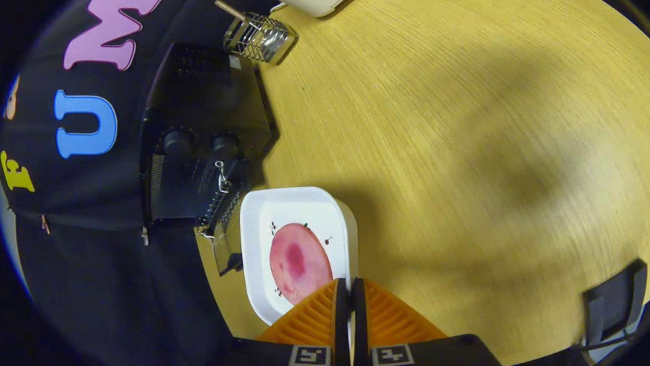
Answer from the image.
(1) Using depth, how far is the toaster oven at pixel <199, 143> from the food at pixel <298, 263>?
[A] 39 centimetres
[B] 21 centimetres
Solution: [B]
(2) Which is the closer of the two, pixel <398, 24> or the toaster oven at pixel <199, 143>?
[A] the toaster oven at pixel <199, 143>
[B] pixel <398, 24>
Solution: [B]
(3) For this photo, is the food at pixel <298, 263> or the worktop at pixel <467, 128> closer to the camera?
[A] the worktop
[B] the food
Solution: [A]
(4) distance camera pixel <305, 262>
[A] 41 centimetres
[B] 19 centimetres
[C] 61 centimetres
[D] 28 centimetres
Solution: [B]
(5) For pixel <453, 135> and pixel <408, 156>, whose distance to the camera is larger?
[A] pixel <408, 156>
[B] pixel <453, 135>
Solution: [A]
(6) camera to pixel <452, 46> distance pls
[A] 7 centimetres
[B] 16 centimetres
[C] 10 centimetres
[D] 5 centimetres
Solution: [B]
